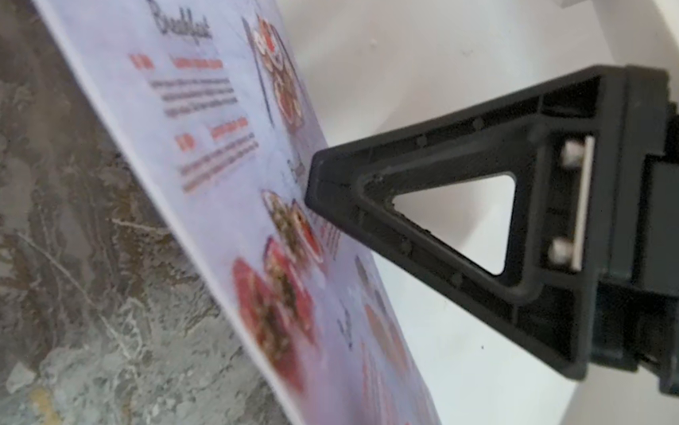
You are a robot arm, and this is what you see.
> Which is nearer to us in this shot, the spot at (114, 176) or the spot at (655, 147)?
spot at (655, 147)
> In this picture, how far from the camera is the spot at (607, 269), in meters? Digits only.
0.112
> Depth estimate for the spot at (185, 72), please. Measure in meters. Digits only.
0.096
> Which sits closer to the camera, the spot at (4, 354) or the spot at (250, 149), in this frame?
spot at (250, 149)
> i need the depth for the spot at (44, 340)
Measure in meters. Digits only.
0.149
